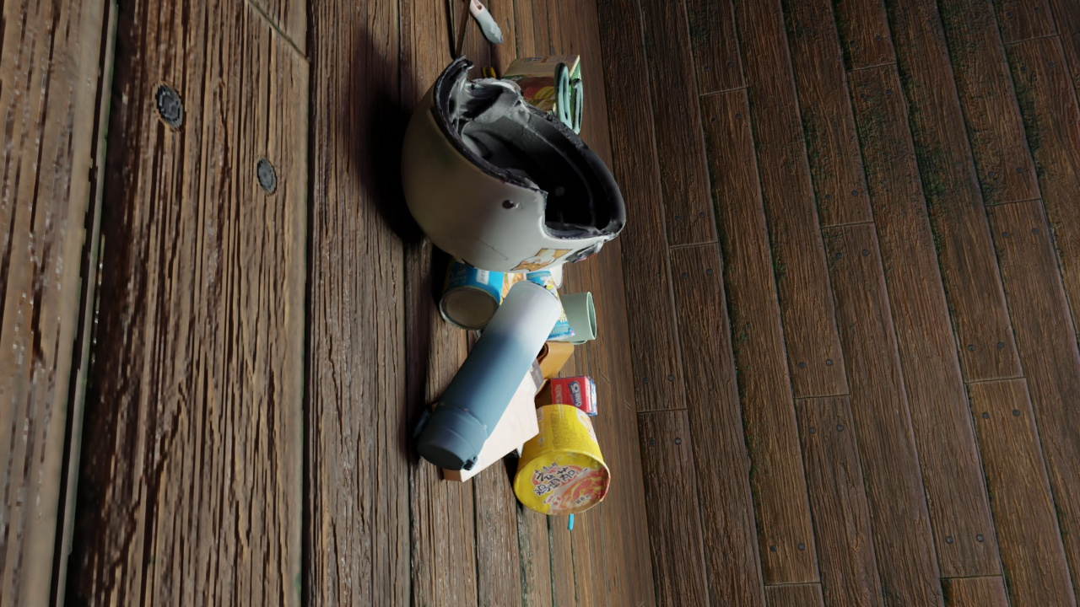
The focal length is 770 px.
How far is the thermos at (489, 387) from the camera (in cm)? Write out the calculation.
Edge pixels: (545, 288), (435, 465)
Actual size parallel to the image plane: about 21.5 cm
Apparent size = sqrt((545 - 435)^2 + (465 - 288)^2) = 208 px
Depth = focal length * actual size / apparent size = 770 * 21.5 / 208 = 79.6 cm
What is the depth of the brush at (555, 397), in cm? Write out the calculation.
Edge pixels: (569, 384), (568, 530)
Actual size parallel to the image plane: about 24.4 cm
Apparent size = sqrt((569 - 568)^2 + (530 - 384)^2) = 146 px
Depth = focal length * actual size / apparent size = 770 * 24.4 / 146 = 128.7 cm
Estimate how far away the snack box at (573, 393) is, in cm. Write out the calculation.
Edge pixels: (552, 396), (597, 396)
Actual size parallel to the image plane: about 7.3 cm
Apparent size = 597 - 552 = 45 px
Depth = focal length * actual size / apparent size = 770 * 7.3 / 45 = 124.9 cm
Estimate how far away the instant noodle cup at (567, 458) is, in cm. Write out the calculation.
Edge pixels: (561, 404), (561, 514)
Actual size parallel to the image plane: about 16.1 cm
Apparent size = 514 - 404 = 110 px
Depth = focal length * actual size / apparent size = 770 * 16.1 / 110 = 112.7 cm
